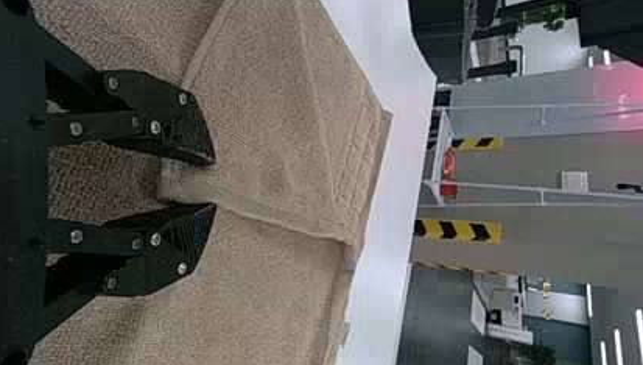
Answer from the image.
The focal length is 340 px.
Depth of the towel at pixel (268,119) from the viewer? Tell me briefly.

About 24.5 cm from the camera.

Say the depth of the point at (259,325). Answer in a sentence.

The point at (259,325) sits about 24.2 cm away.

Answer this for the image: the point at (547,273) closer to the camera than the point at (304,230)? Yes or no?

No.

I want to know how far the point at (228,24) is from the camera. Answer in a sentence.

The depth is 21.5 cm.

Find which of the point at (489,97) and the point at (458,306) lies farther from the camera. Answer in a sentence.

That would be the point at (458,306).

Depth reading at the point at (354,145)? Tell me briefly.

Close to 36.8 cm.

Not the pixel distance, the real one: how far is the point at (228,24) from the towel at pixel (268,119)? Answer in a sentence.

The distance is about 6.6 cm.

